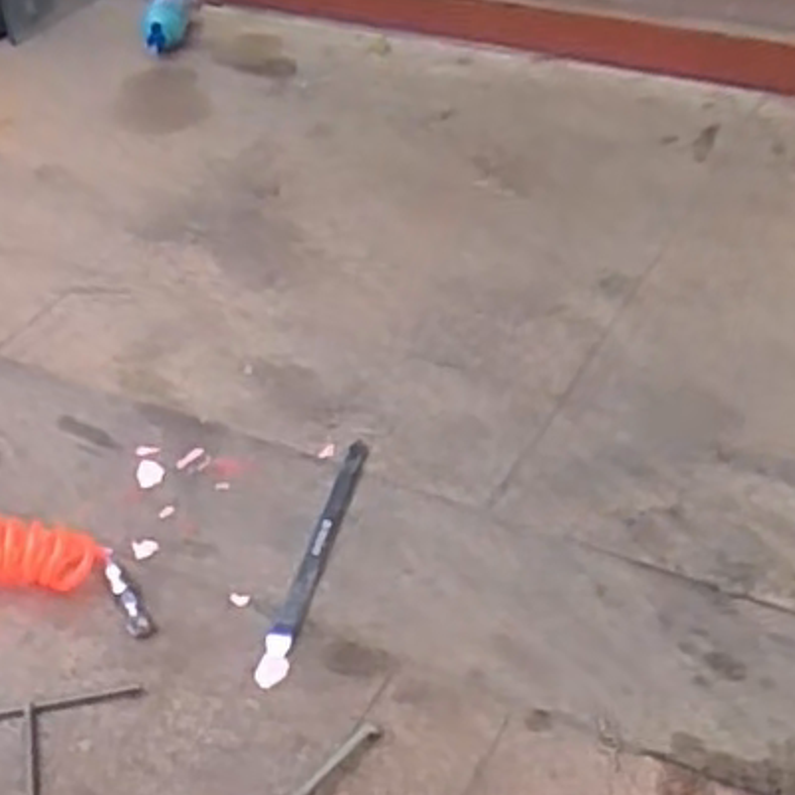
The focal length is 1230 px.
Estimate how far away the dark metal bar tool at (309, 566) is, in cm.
109.1
